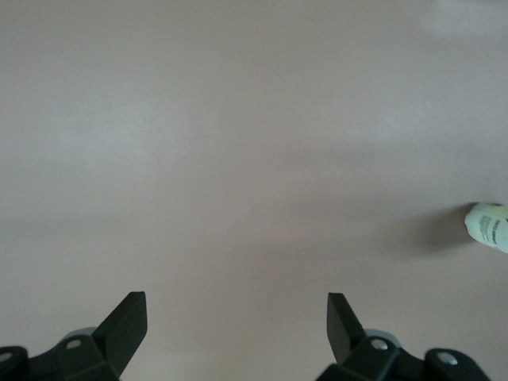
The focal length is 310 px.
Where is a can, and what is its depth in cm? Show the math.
Position in the image: (488, 226)
Edges: (486, 203), (486, 244)
Size in pixels = 244 - 203 = 41 px
Real size ≈ 7.0 cm
Depth = focal length * real size / size in pixels = 310 * 7.0 / 41 = 52.9 cm
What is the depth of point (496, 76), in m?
0.51
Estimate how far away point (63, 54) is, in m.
0.48
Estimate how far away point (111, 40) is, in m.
0.48
